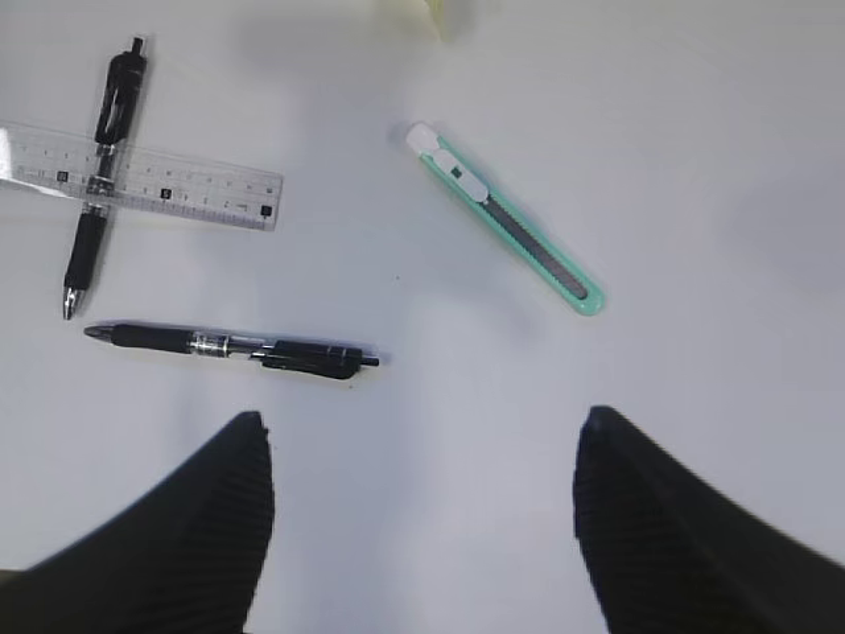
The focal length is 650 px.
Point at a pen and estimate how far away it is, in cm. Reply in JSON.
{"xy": [231, 345], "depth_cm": 32.0}
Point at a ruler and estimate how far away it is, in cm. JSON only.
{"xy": [144, 180], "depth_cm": 33.3}
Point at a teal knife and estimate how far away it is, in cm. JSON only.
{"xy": [507, 218], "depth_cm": 31.8}
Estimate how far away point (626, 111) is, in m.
0.33
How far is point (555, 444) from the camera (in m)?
0.32
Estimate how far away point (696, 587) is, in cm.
7.3
